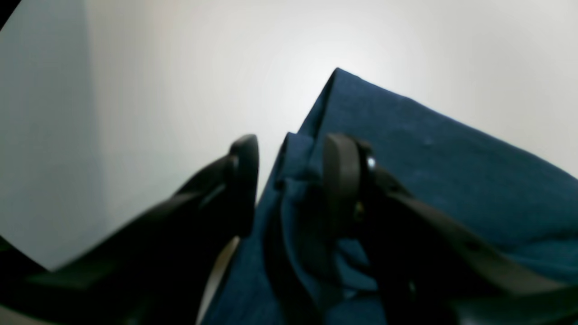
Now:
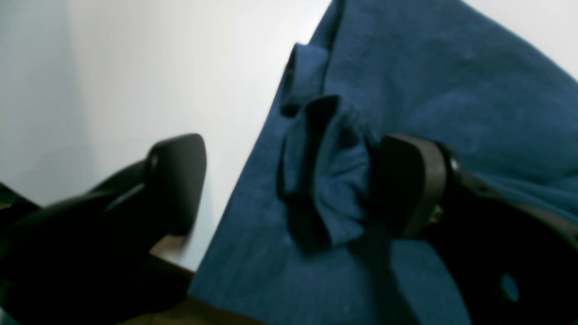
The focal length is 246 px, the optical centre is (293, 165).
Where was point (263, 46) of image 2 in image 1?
[261, 131]
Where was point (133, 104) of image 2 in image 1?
[149, 180]
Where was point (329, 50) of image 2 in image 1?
[315, 138]
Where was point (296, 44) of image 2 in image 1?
[288, 133]
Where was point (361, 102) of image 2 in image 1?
hidden
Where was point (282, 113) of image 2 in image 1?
[275, 188]
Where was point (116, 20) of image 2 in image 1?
[140, 110]
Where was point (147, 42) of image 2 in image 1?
[164, 129]
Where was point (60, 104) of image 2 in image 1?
[86, 180]
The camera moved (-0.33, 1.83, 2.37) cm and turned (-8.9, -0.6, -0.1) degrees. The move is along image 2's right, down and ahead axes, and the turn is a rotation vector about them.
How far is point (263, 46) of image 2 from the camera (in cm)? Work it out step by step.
Same point in image 1: (261, 131)
Lens distortion: small
Without the rotation = (261, 131) rotated by (8.9, 0.6, 0.1) degrees = (263, 91)
Shift in y = 91 - 46 = 45 px
Pixels from centre = 91 - 165 = -74 px
Depth = (focal length * move down - pixels from centre * move ahead) / shift = (246 * 1.83 - (-74) * 2.37) / 45 = (450.18 - (-175.38)) / 45 = 625.56 / 45 = 13.9 cm
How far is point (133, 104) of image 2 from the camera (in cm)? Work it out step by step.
Same point in image 1: (149, 180)
Lens distortion: small
Without the rotation = (149, 180) rotated by (8.9, 0.6, 0.1) degrees = (152, 141)
Shift in y = 141 - 104 = 37 px
Pixels from centre = 141 - 165 = -24 px
Depth = (focal length * move down - pixels from centre * move ahead) / shift = (246 * 1.83 - (-24) * 2.37) / 37 = (450.18 - (-56.88)) / 37 = 507.06 / 37 = 13.7 cm
